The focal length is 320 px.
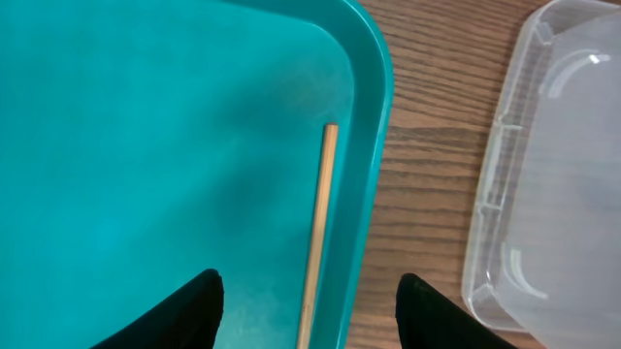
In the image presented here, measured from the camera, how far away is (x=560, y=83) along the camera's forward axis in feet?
0.592

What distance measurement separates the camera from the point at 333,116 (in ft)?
0.551

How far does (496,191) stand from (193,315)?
0.178 meters

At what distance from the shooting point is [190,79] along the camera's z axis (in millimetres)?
158

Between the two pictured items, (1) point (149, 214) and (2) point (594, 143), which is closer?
(1) point (149, 214)

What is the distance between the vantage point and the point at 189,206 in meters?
0.166

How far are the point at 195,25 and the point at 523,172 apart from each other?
0.655 feet

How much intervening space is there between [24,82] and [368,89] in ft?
0.547

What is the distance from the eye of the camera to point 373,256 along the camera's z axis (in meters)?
0.184

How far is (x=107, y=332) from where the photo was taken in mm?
169

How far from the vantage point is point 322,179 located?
17.1 cm

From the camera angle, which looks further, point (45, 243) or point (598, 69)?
point (598, 69)

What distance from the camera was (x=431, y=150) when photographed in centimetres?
18.0

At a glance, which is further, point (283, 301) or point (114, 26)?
point (283, 301)

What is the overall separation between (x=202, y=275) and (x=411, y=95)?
143 millimetres

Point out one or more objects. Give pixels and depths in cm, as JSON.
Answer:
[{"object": "thin wooden chopstick", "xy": [318, 228], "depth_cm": 17.3}]

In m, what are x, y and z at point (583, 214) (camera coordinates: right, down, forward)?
(0.171, 0.025, 0.196)

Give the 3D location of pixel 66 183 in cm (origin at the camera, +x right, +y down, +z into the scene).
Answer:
(-12.4, 0.4, 15.8)
